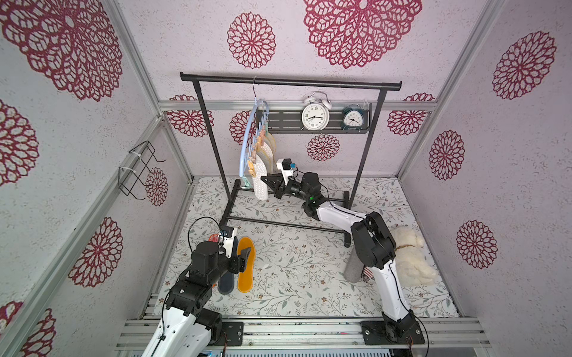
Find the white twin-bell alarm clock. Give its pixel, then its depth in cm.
(315, 114), 89.3 cm
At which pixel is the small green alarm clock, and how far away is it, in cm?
(353, 119), 91.5 cm
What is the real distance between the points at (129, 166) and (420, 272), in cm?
106.4
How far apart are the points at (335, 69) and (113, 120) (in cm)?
80.1
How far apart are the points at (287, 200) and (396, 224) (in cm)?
53.6
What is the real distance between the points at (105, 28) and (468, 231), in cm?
141.1
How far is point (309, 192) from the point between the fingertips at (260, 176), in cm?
20.4
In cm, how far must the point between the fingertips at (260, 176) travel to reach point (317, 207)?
24.9
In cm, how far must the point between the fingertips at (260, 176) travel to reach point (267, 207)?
29.3
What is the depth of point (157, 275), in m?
0.94
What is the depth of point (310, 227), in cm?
102.7
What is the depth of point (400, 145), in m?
1.13
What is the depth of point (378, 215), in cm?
61.2
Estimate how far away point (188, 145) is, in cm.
111.3
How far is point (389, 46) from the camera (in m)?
0.80
